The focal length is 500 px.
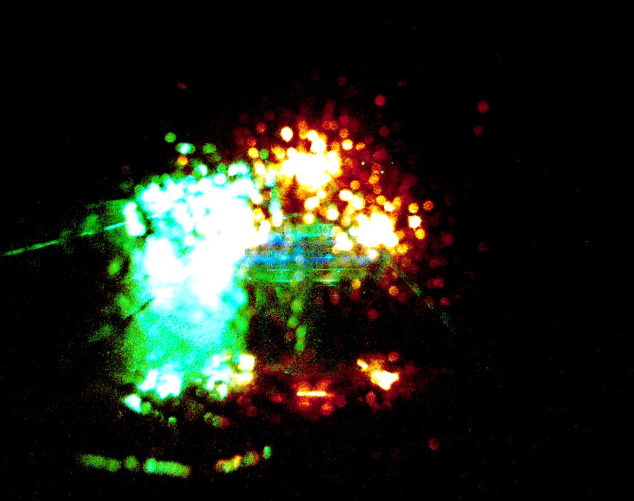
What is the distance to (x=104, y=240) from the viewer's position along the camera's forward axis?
11621mm

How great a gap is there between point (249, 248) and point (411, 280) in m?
2.97

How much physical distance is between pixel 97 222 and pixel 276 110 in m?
11.0

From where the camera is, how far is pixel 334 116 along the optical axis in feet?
17.4

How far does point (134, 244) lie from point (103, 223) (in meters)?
4.33

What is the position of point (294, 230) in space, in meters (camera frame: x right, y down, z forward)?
(-0.24, -0.21, 5.36)

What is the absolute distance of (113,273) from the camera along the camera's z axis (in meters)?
8.11

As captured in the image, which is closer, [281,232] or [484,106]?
[281,232]

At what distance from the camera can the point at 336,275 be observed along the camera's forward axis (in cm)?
545

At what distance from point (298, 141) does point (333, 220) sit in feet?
3.04

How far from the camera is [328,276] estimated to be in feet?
17.4

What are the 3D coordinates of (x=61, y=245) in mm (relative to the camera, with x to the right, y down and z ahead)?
(-5692, -101, 11081)

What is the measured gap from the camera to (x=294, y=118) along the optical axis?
17.5 feet

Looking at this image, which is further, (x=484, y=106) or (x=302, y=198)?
(x=484, y=106)

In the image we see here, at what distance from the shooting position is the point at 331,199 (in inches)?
211

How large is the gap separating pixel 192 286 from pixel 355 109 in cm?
352

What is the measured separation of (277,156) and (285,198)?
0.46 metres

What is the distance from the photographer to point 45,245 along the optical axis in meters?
10.8

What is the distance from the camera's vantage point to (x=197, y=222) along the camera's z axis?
15.1 meters

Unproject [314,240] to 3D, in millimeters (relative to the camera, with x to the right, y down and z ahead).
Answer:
(-28, -107, 5388)
